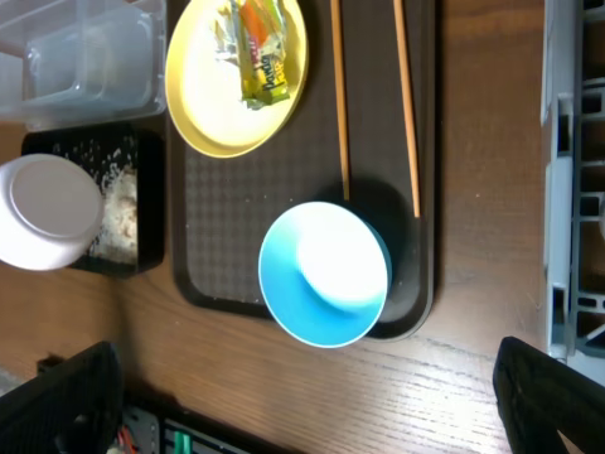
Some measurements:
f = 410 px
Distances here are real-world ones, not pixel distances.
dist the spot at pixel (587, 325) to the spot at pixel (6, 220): 46.6cm
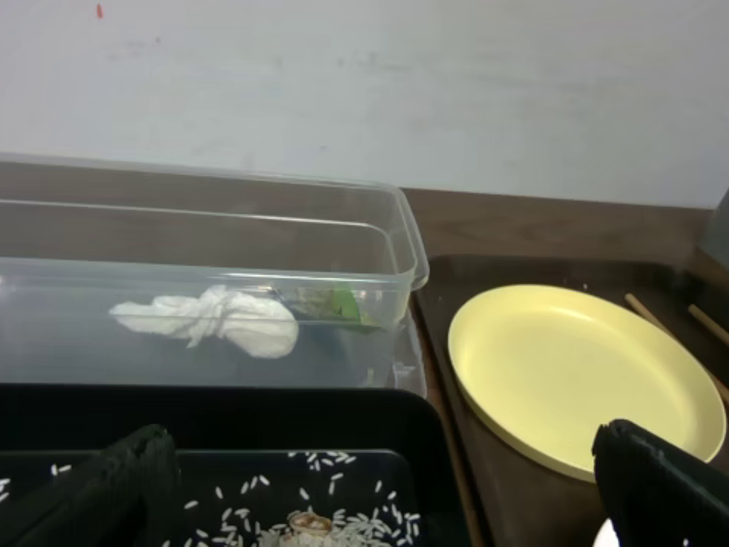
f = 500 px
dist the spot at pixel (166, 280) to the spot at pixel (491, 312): 24.4cm
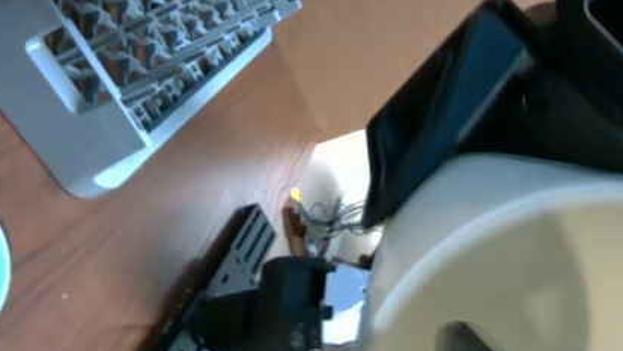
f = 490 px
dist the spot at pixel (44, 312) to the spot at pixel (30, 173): 11.4cm
